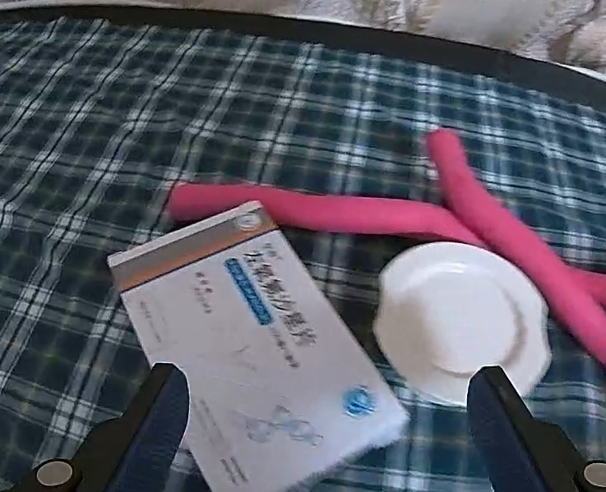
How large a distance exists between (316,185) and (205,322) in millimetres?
95

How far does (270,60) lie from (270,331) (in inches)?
7.76

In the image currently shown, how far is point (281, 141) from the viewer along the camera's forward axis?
0.822 feet

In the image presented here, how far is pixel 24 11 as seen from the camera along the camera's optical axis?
331mm

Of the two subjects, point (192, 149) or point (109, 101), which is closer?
point (192, 149)

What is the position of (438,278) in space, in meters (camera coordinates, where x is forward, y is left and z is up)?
(0.178, -0.049, -0.012)

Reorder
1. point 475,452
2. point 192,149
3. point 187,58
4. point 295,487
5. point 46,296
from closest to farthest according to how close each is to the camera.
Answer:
point 295,487, point 475,452, point 46,296, point 192,149, point 187,58

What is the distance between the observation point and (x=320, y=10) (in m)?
0.338

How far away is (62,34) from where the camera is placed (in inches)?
12.17

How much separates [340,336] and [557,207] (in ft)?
0.482

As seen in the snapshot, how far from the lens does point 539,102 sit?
296 mm

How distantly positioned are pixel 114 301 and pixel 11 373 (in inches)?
2.01

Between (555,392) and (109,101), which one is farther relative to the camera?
(109,101)

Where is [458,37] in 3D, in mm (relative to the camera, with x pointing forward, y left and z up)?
(328, -110, 149)

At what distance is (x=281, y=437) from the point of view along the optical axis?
0.464 feet

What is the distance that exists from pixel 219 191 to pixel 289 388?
0.297 ft

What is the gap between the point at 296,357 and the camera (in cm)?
15.7

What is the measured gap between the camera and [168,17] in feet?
1.077

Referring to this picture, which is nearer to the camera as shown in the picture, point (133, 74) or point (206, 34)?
point (133, 74)

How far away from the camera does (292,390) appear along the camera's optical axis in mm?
151

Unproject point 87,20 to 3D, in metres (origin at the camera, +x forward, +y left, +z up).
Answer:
(0.323, 0.160, 0.165)

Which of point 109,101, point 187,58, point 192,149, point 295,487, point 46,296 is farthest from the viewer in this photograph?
point 187,58

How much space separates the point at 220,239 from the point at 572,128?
235 millimetres
